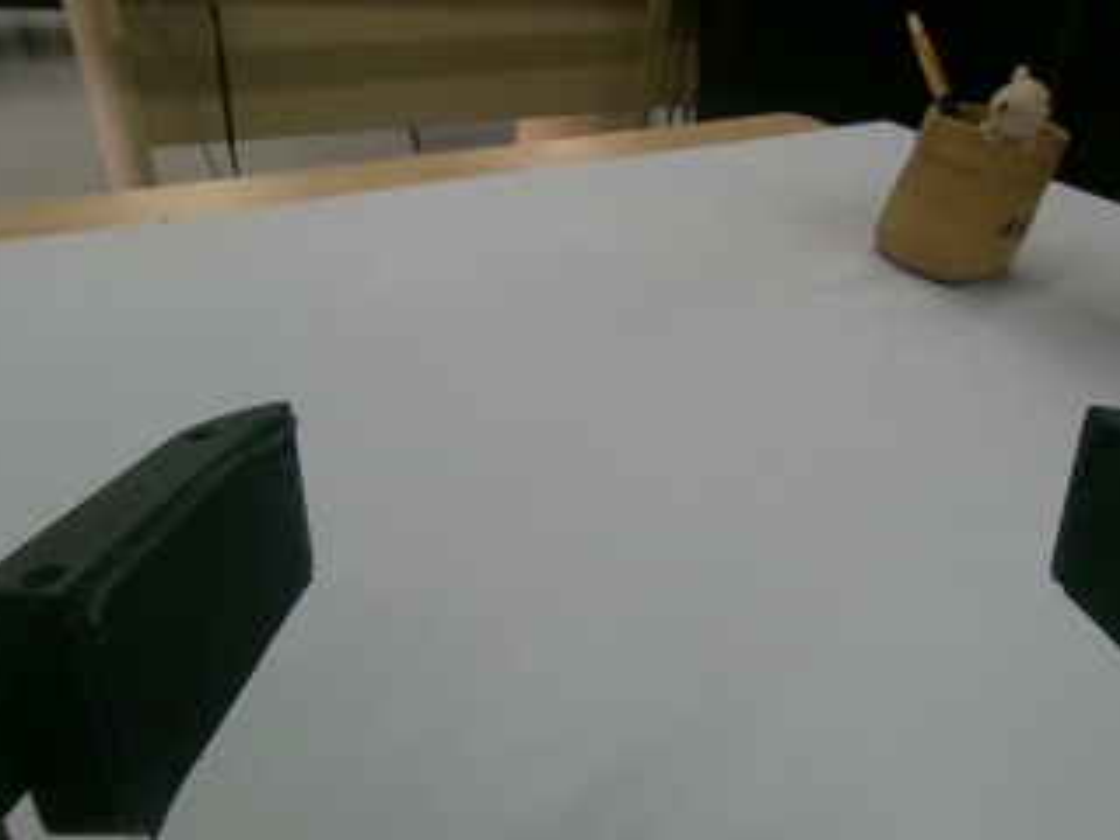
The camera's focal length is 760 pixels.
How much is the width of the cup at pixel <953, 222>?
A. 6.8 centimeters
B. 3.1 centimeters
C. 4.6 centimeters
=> A
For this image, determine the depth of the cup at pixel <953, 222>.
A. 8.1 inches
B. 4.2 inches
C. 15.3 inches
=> C
